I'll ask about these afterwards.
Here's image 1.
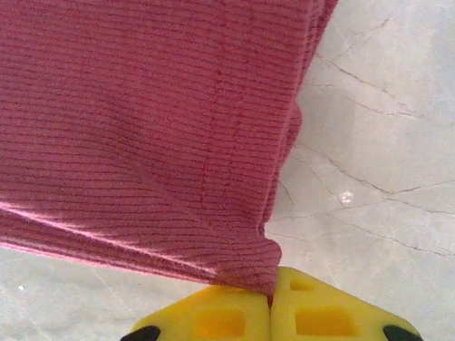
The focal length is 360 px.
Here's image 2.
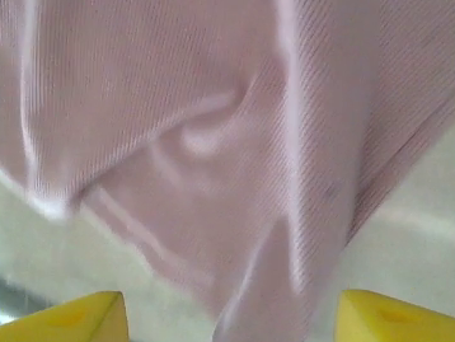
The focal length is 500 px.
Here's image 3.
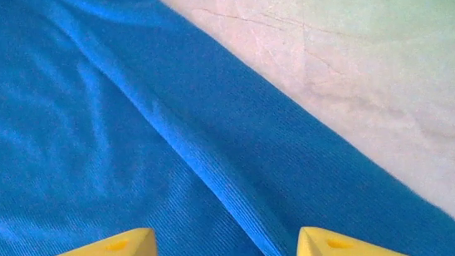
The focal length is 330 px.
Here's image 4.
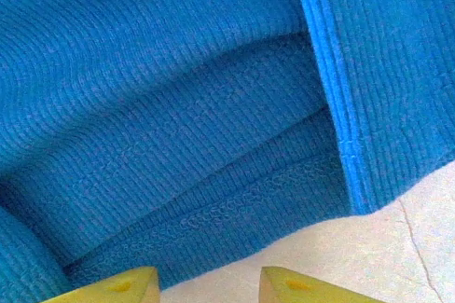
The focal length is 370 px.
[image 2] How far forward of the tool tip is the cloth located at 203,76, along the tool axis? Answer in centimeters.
Looks like 12.1 centimetres.
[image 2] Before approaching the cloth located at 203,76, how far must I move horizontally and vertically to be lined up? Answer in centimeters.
Roughly 0.9 centimetres to the left and 0.3 centimetres up.
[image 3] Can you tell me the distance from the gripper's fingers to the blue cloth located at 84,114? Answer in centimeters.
Close to 17.0 centimetres.
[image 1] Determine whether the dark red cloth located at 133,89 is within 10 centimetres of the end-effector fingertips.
Yes
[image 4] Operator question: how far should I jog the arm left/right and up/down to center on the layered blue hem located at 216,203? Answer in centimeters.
Correction is 0.2 centimetres to the right and 1.7 centimetres up.
